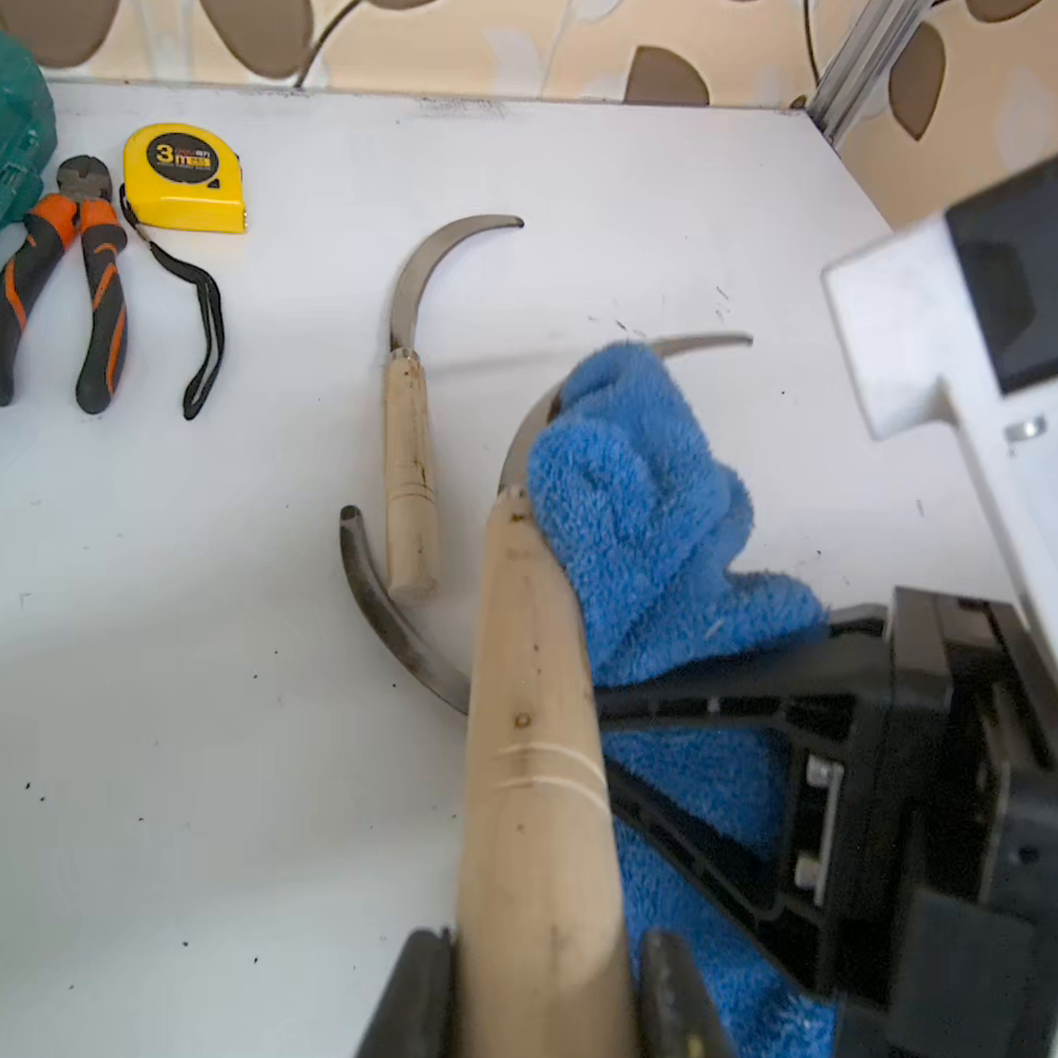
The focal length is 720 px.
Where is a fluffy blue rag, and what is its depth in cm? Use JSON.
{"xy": [645, 516], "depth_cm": 16.0}
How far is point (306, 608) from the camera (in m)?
0.32
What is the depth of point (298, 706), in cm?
29.8
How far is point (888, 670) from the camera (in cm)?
13.6
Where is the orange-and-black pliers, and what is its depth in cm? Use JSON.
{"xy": [77, 210], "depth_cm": 35.8}
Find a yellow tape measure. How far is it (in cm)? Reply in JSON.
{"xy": [183, 179], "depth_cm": 37.5}
